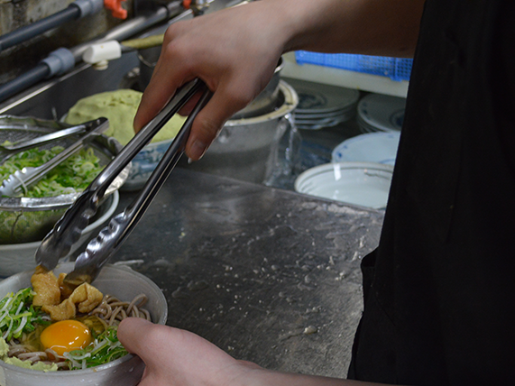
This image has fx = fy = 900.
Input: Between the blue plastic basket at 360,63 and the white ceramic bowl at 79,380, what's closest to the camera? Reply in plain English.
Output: Looking at the blue plastic basket at 360,63 and the white ceramic bowl at 79,380, the camera sits closer to the white ceramic bowl.
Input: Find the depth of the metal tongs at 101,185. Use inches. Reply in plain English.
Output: The metal tongs at 101,185 has a depth from the camera of 30 inches.
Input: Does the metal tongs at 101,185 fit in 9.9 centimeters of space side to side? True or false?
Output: true
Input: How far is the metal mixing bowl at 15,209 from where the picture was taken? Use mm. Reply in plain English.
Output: The metal mixing bowl at 15,209 is at a depth of 874 millimeters.
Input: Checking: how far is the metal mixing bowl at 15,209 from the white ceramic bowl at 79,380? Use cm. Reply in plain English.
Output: In the real scene, the metal mixing bowl at 15,209 and the white ceramic bowl at 79,380 are separated by 24 centimeters, point to point.
